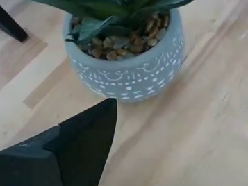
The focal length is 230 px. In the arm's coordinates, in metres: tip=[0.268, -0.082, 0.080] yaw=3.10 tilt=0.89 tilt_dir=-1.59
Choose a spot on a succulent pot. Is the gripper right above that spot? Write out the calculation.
Succulent pot: pixel (126, 62)
Spot straight below the gripper: (173, 146)
Gap right in the image ~ -0.031 m
Gap up in the image ~ 0.040 m
Image right, in the arm's axes = (cos(yaw), sin(yaw)) = (cos(3.10), sin(3.10)) = (-0.999, 0.042)
Image up, in the arm's axes = (-sin(yaw), cos(yaw)) = (-0.042, -0.999)
Move = gap right * image right + gap up * image up = -0.031 * (-0.999, 0.042) + 0.040 * (-0.042, -0.999) = (0.029, -0.041) m
New position = tip + move = (0.268, -0.082) + (0.029, -0.041) = (0.297, -0.123) m
Distance to move = sqrt(0.029**2 + (-0.041)**2) = 0.050 m
Lined up (within 0.02 m)? 0.050 >= 0.02, so no
